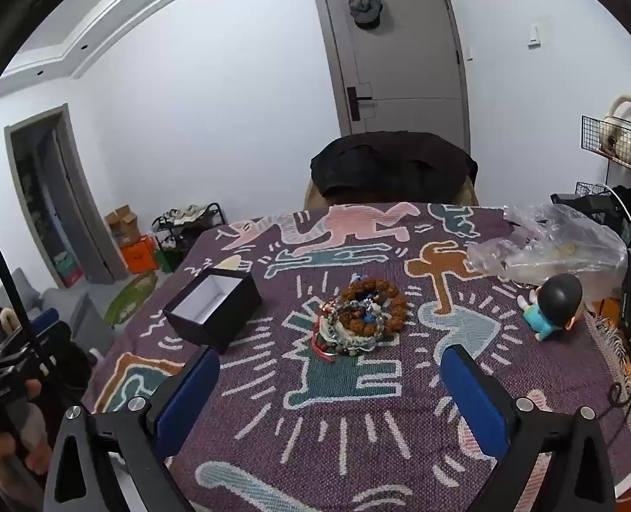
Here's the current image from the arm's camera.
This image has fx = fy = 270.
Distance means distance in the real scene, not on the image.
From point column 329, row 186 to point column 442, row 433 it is 65.7 centimeters.
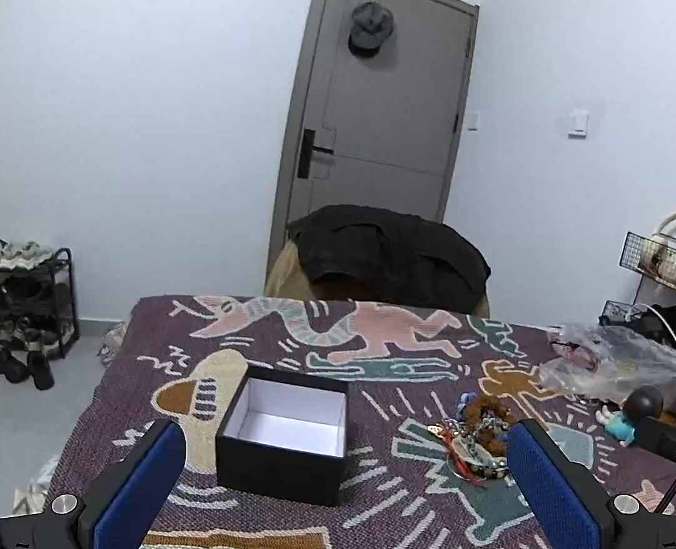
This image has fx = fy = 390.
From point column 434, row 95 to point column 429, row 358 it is 163.9 centimeters.
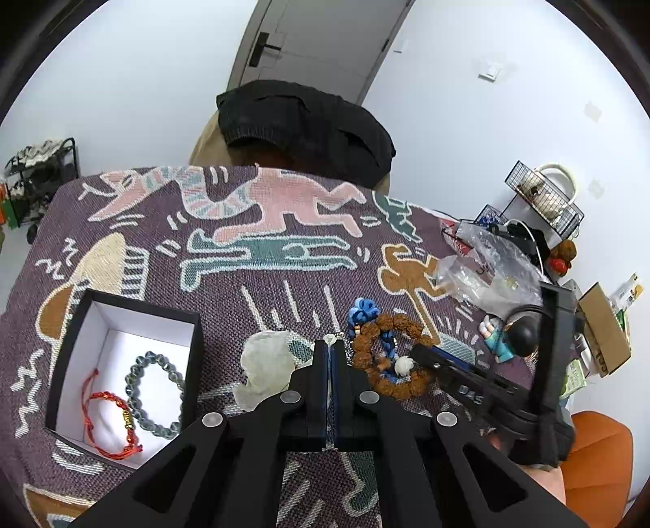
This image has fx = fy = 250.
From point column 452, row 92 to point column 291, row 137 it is 90.4 centimeters.
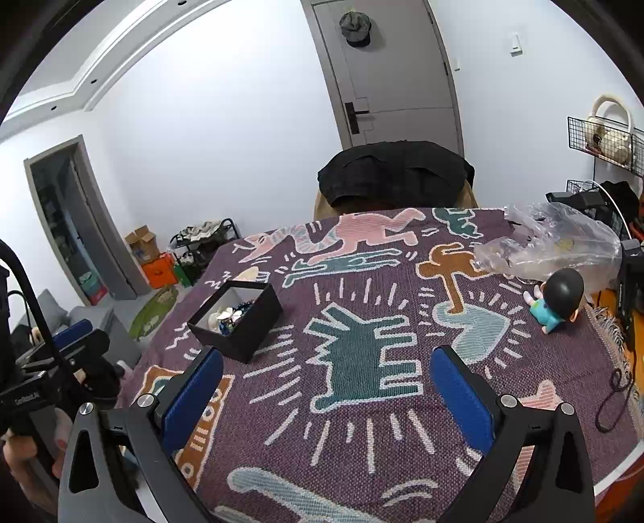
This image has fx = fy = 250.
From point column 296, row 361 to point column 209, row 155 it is 191.4 centimeters.
